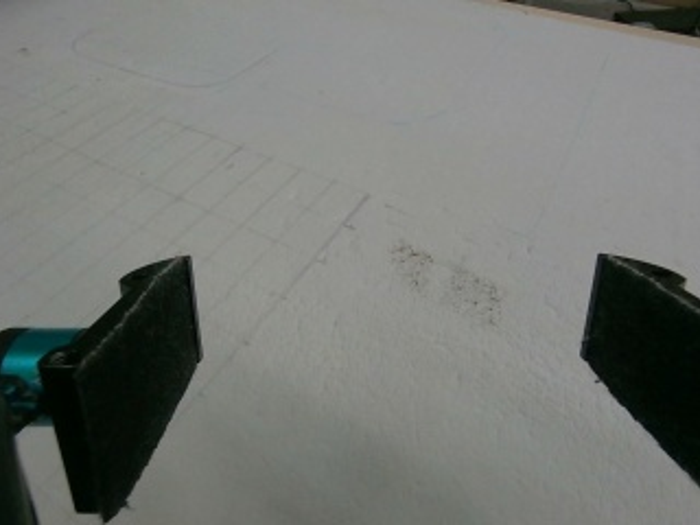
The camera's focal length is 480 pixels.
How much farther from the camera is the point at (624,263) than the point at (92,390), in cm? 2.5 cm
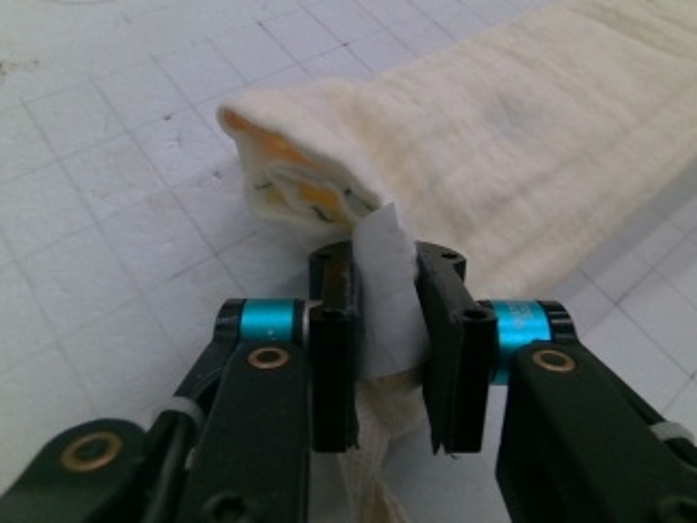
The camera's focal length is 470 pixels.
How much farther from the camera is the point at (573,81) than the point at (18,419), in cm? 6.9 cm
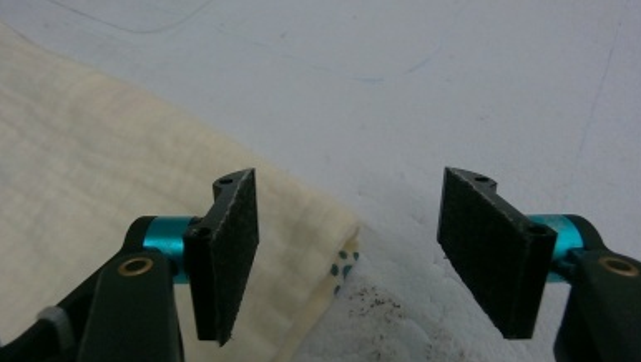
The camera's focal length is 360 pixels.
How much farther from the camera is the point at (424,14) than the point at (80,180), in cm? 5.4 cm
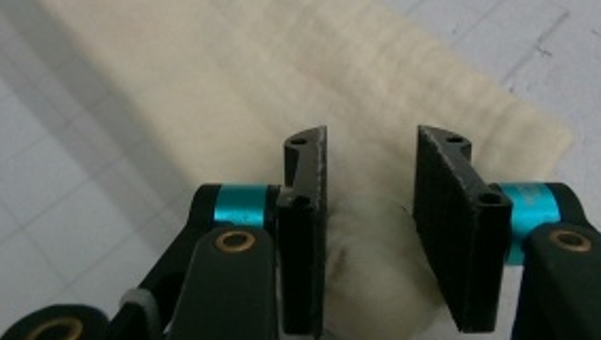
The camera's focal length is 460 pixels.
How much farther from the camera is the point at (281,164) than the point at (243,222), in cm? 2.9 cm
